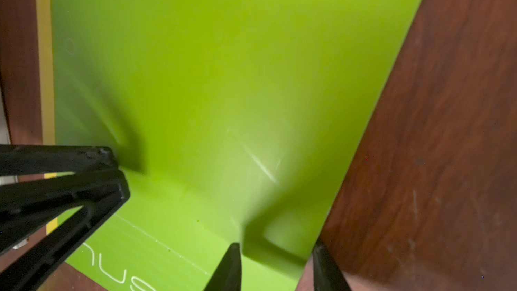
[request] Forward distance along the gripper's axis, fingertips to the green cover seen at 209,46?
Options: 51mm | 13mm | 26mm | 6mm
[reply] 26mm
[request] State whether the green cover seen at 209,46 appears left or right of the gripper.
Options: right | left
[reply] left
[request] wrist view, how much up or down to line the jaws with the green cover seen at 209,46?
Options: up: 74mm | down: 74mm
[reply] up: 74mm
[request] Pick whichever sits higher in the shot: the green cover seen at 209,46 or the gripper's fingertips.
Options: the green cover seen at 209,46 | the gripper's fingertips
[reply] the green cover seen at 209,46
